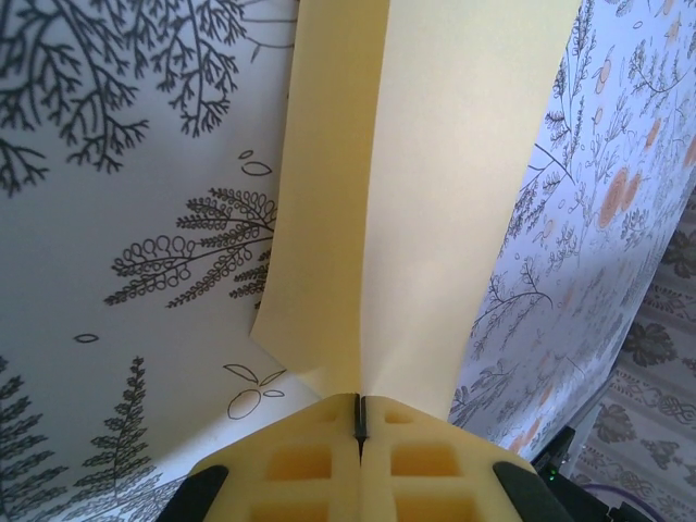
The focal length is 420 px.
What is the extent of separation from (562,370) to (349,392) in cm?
30.3

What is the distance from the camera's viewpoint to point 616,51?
6.96 inches

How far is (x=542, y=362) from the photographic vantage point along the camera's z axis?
0.935ft

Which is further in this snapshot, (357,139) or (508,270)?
(508,270)

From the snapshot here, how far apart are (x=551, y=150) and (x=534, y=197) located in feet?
0.063

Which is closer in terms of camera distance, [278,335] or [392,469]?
[392,469]

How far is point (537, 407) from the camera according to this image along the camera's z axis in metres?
0.329

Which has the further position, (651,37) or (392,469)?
(651,37)

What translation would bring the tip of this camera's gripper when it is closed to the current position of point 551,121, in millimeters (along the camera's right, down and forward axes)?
(73, -87, 64)

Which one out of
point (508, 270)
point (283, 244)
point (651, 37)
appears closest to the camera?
point (283, 244)

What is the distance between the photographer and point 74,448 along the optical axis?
0.236 ft

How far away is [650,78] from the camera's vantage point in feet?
0.740

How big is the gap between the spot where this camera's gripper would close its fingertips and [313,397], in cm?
2.5

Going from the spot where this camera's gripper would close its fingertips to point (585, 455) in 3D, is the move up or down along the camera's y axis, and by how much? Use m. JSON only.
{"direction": "down", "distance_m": 0.280}

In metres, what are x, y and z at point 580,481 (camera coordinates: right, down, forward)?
(0.377, 0.362, 0.691)

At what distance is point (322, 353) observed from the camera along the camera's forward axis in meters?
0.099

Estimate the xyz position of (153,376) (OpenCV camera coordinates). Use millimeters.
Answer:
(-37, 21, 78)

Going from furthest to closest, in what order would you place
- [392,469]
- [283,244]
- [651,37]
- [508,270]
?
1. [651,37]
2. [508,270]
3. [283,244]
4. [392,469]

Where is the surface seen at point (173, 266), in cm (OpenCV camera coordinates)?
(-3.1, 0.1, 7.3)

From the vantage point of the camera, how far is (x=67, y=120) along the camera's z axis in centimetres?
5.5

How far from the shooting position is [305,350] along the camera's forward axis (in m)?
0.098

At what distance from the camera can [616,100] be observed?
19.9 cm

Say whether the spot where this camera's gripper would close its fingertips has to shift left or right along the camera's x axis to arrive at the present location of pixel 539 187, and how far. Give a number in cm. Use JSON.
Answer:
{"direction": "right", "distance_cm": 7.5}

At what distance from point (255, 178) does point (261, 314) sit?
0.030 meters

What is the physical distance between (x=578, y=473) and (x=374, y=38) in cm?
81.8

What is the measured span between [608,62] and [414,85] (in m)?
0.138

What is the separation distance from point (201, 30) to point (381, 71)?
0.033 meters
